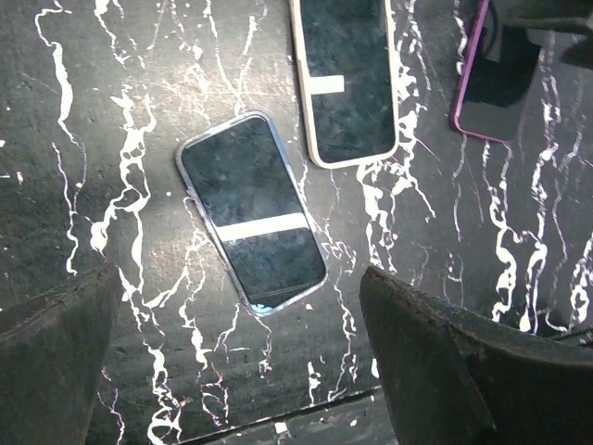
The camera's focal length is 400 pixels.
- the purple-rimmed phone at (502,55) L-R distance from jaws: Right by 22.3 centimeters.
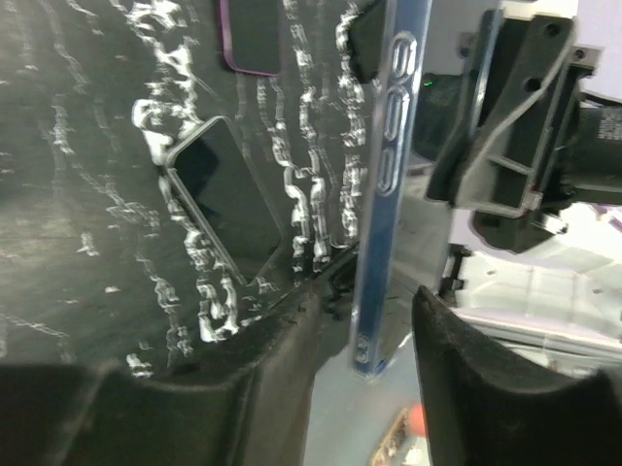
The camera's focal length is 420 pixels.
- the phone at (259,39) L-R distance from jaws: Left by 9.8 centimeters.
